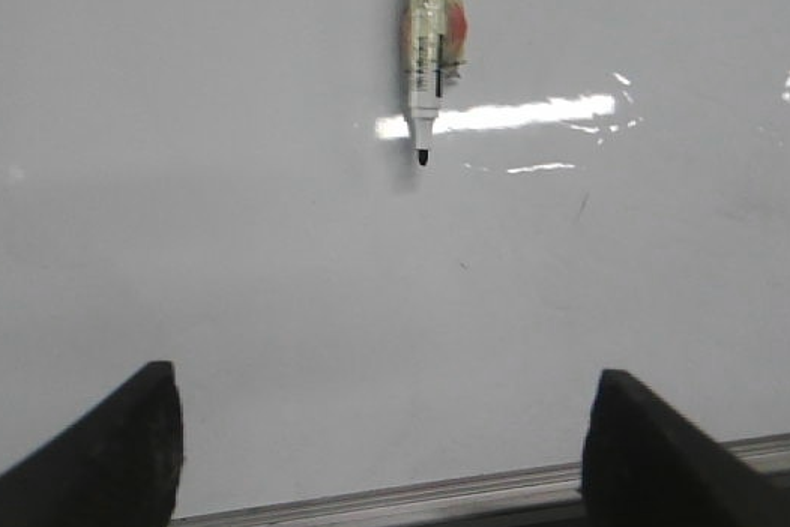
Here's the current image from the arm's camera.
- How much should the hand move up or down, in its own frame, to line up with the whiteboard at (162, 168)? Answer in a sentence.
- Move 3.1 centimeters down.
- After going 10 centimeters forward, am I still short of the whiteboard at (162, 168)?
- Yep.
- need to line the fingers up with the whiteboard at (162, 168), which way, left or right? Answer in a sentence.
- The whiteboard at (162, 168) lies to the gripper's left.
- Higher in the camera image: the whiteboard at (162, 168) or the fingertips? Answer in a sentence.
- The whiteboard at (162, 168) is higher in the camera image.
